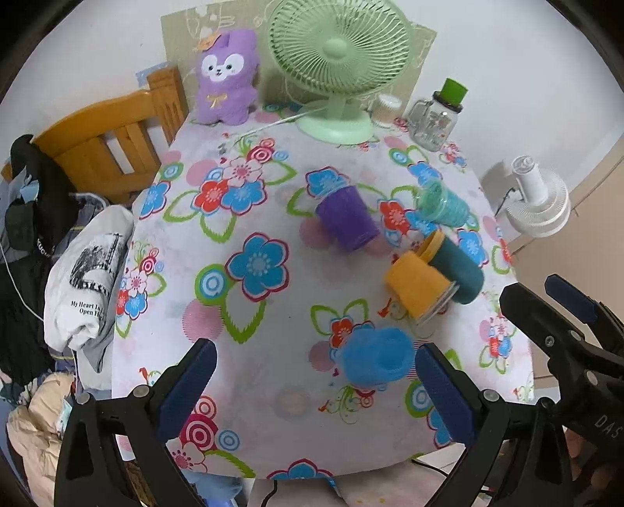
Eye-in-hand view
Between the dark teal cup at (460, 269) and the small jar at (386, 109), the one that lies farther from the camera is the small jar.
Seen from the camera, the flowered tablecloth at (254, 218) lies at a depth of thirteen inches.
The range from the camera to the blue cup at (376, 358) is eight inches.
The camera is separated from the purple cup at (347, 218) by twelve inches.
